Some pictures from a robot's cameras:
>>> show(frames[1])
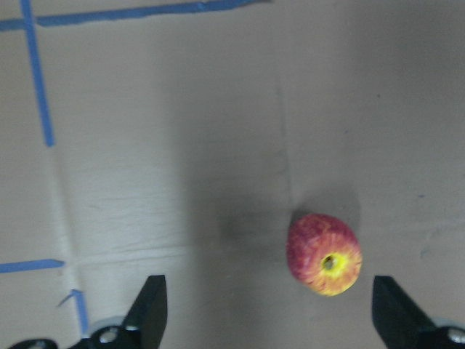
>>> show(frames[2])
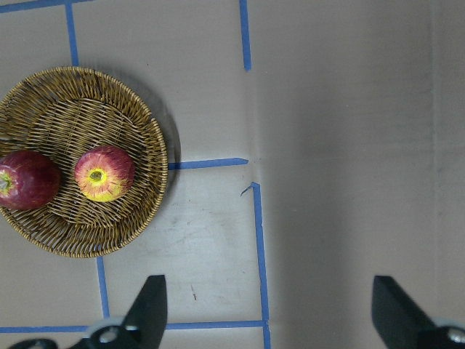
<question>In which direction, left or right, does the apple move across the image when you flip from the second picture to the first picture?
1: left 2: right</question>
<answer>2: right</answer>
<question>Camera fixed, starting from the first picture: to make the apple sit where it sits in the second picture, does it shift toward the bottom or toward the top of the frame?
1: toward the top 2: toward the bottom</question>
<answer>1: toward the top</answer>
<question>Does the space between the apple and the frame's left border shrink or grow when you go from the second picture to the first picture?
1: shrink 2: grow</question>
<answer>2: grow</answer>
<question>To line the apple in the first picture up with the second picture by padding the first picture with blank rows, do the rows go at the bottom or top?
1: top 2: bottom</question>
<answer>2: bottom</answer>
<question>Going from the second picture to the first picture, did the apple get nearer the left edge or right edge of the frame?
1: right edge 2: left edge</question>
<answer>1: right edge</answer>
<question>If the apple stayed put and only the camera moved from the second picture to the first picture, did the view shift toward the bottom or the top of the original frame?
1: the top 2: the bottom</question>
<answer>1: the top</answer>
